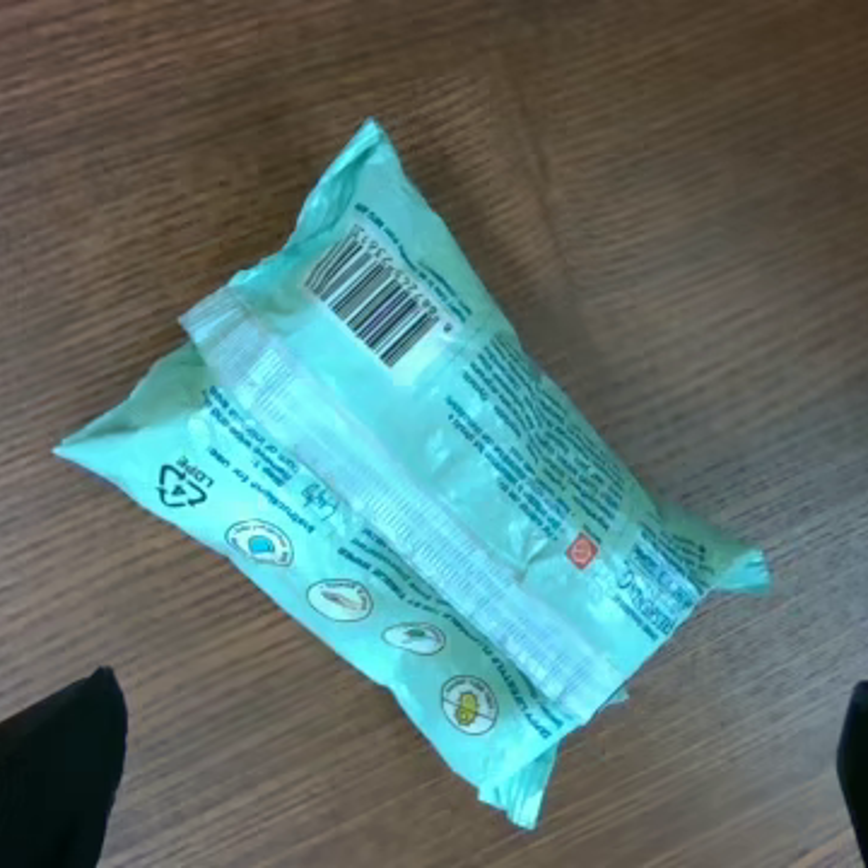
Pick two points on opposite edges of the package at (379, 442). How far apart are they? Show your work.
Actual span ≈ 10.4 cm
Endpoints: (220, 291), (627, 679)
Apparent span = √((627 - 220)² + (679 - 291)²) = 562 px
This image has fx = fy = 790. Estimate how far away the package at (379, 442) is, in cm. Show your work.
Distance = focal length · actual span / apparent span = 790 · 10.4 / 562 = 14.6 cm
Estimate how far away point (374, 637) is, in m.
0.157
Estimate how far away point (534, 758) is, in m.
0.165
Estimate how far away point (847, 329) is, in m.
0.201
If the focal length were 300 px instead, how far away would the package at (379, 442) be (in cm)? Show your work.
Distance = focal length · actual span / apparent span = 300 · 10.4 / 562 = 5.6 cm
